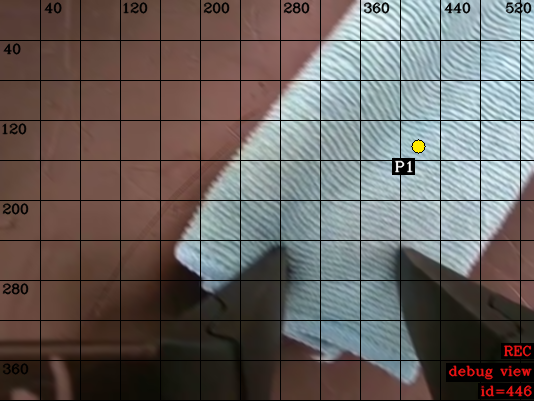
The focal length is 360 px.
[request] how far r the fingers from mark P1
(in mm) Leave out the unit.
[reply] 44
